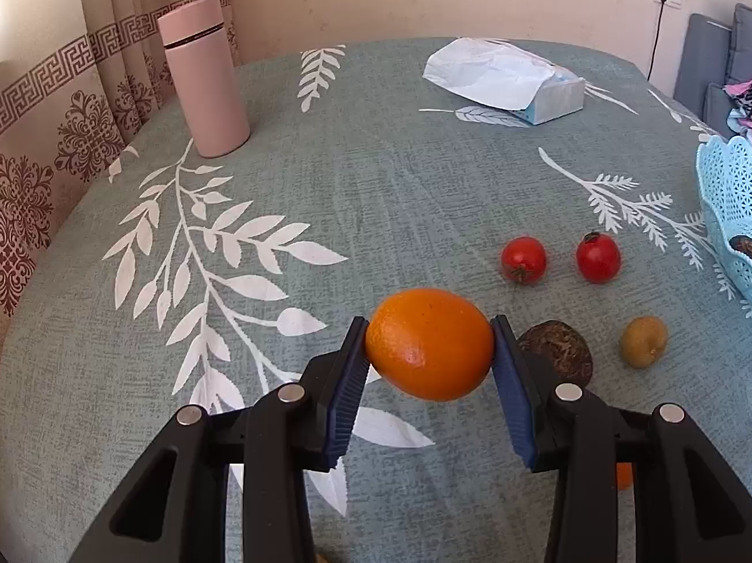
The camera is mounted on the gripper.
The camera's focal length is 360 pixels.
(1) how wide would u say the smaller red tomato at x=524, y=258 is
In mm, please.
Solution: About 27 mm
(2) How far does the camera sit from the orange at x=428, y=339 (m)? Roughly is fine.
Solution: About 0.10 m
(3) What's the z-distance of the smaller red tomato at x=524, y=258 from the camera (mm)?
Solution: About 193 mm
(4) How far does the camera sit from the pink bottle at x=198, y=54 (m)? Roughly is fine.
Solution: About 0.24 m
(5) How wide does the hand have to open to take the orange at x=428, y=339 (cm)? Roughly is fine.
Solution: About 4 cm
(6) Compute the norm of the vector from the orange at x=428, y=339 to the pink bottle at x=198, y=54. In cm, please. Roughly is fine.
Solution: About 32 cm
